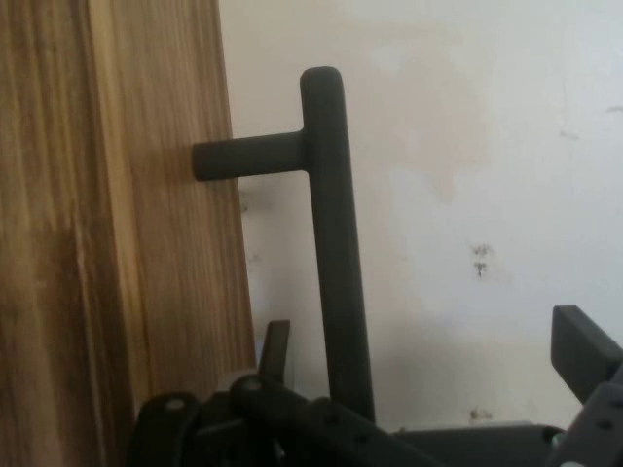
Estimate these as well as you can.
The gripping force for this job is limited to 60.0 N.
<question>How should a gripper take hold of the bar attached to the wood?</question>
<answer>Close the fingers around the long bar from either side, then pull steadily without twisting it.</answer>
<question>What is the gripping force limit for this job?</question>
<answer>The gripping force limit is 60.0 N.</answer>
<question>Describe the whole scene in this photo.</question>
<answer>A dark bar-shaped pull sticks out from a wooden surface with visible grain on the left. Behind it is a pale, off-white surface with a few scuffs and dark marks. Parts of a black gripper show along the bottom and at the lower right.</answer>
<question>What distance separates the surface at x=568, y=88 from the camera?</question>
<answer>The camera sees the surface at x=568, y=88 at a depth of 0.271 metres.</answer>
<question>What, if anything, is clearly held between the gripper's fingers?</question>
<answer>Nothing is clearly held</answer>
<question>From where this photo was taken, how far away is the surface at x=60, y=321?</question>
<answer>Seen from the camera, the surface at x=60, y=321 lies at a depth of 0.145 metres.</answer>
